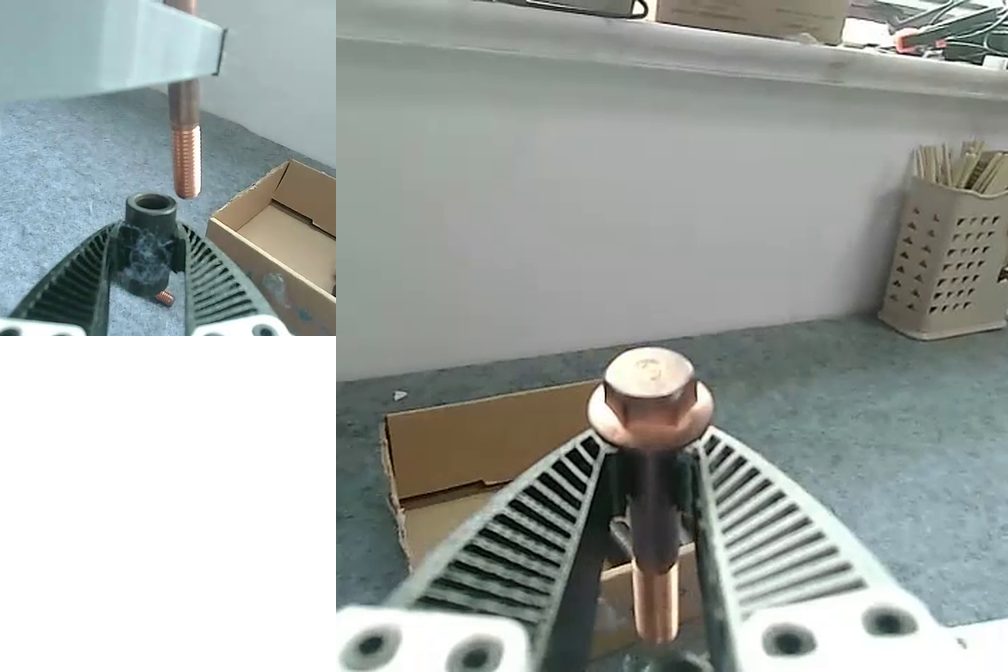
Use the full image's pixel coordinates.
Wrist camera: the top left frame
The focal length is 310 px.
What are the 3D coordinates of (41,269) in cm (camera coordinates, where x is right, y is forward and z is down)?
(-10.2, 25.7, 8.2)

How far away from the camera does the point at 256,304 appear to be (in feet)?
0.268

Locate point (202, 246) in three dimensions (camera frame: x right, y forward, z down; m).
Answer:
(0.012, 0.109, 0.027)

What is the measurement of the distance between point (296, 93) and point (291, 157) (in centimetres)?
9.5

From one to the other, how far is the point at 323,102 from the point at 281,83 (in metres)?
0.067

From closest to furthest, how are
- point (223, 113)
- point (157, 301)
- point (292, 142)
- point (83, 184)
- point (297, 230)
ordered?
point (157, 301) < point (297, 230) < point (83, 184) < point (292, 142) < point (223, 113)

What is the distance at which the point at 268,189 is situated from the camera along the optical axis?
33.8 centimetres

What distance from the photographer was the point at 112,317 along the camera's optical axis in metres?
0.229

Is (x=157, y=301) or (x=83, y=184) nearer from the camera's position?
(x=157, y=301)

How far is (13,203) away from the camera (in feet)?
1.046

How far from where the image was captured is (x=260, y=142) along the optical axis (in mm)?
503

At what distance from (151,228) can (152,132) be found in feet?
1.302

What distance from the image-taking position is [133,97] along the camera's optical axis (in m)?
0.617

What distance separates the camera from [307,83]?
1.477ft

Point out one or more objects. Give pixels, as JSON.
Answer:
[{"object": "sleeve", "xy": [151, 210]}]

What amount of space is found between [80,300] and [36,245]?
217 millimetres

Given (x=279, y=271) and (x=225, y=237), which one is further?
(x=225, y=237)

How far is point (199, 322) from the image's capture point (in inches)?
3.07
